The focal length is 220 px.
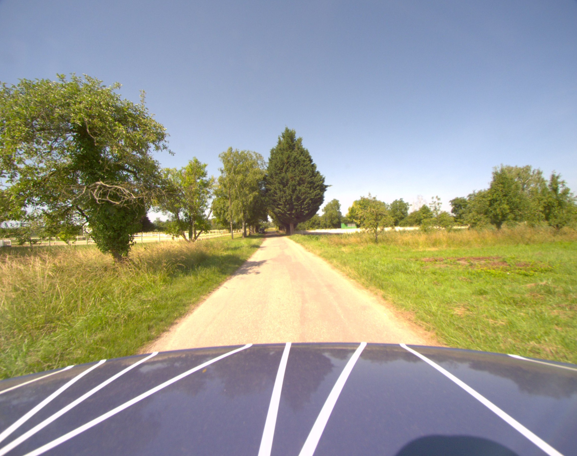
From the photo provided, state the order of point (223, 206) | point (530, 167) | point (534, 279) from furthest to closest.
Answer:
point (530, 167) > point (223, 206) > point (534, 279)

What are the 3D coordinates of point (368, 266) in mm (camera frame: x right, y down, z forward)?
(2929, 1396, 8118)

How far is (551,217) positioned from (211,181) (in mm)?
25988

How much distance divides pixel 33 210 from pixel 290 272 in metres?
8.14

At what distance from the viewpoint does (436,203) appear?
15.9 metres

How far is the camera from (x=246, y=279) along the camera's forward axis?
296 inches

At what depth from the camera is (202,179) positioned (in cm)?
1526

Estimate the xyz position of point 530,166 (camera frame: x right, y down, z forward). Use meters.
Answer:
(56.20, -14.23, 51.70)

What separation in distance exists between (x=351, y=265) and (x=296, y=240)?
17292 mm

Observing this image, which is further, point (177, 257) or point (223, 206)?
point (223, 206)

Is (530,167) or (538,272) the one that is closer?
(538,272)

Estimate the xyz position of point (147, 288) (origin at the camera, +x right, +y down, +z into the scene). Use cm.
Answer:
(-368, 159, 580)

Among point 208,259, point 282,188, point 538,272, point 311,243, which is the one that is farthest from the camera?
point 282,188

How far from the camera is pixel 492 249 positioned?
13690 mm

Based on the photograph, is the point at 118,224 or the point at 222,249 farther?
the point at 222,249

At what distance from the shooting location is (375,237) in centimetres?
1594

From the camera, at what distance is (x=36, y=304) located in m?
4.15

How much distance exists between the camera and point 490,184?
660 inches

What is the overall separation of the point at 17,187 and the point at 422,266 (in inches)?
510

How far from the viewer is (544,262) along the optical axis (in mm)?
8398

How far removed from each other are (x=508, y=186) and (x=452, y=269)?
13.6 meters

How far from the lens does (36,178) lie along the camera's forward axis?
21.2 feet

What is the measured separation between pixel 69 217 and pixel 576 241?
27838 millimetres
